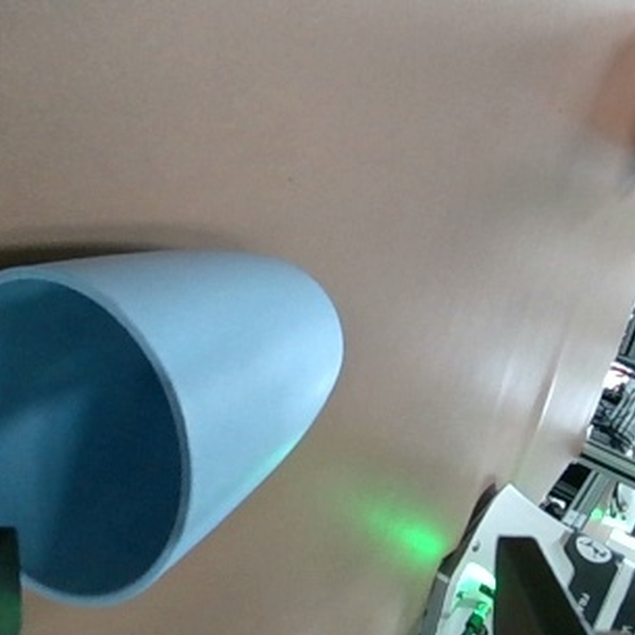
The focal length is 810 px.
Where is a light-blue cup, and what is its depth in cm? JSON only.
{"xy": [115, 396], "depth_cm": 23.8}
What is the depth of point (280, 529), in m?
0.42
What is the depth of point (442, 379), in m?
0.57
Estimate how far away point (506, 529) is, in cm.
85.2
